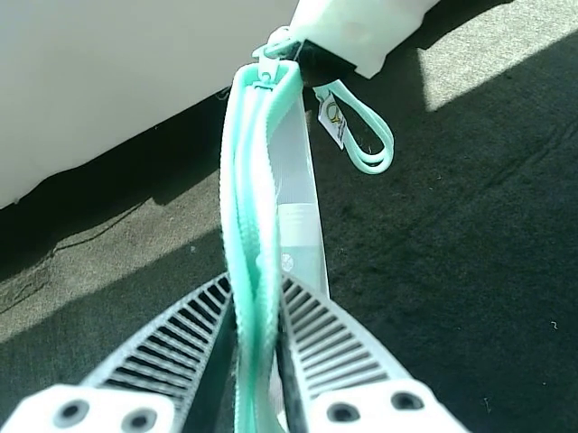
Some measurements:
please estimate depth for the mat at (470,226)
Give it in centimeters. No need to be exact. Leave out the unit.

33

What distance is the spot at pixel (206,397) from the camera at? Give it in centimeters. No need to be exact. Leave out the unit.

9

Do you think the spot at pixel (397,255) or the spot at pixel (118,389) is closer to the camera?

spot at pixel (118,389)

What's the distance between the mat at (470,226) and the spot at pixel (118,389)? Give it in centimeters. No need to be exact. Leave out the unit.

31

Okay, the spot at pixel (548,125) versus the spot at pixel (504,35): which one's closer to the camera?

spot at pixel (548,125)

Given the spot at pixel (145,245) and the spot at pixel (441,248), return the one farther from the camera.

spot at pixel (145,245)

